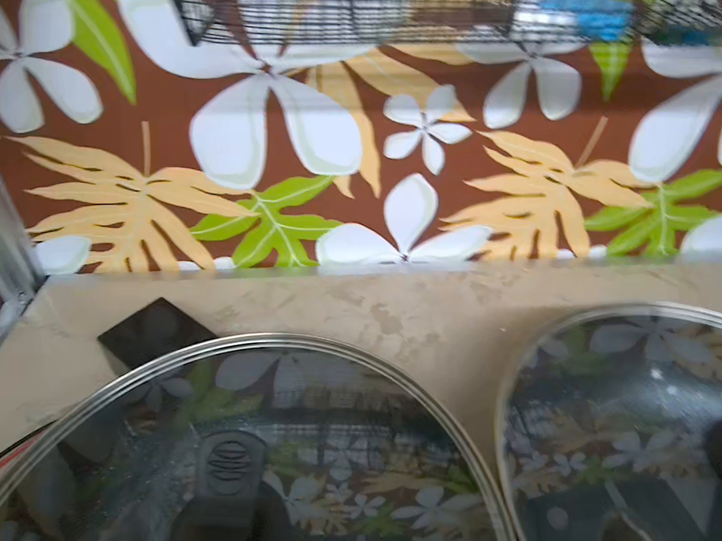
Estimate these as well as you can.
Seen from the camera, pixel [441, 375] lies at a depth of 0.455 metres.
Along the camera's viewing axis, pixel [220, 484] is 0.229 metres out.
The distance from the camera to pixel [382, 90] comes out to 0.488 metres.
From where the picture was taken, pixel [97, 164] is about 0.523 metres away.
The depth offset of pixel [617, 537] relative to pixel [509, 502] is -0.181 metres.
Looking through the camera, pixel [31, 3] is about 0.428 metres away.
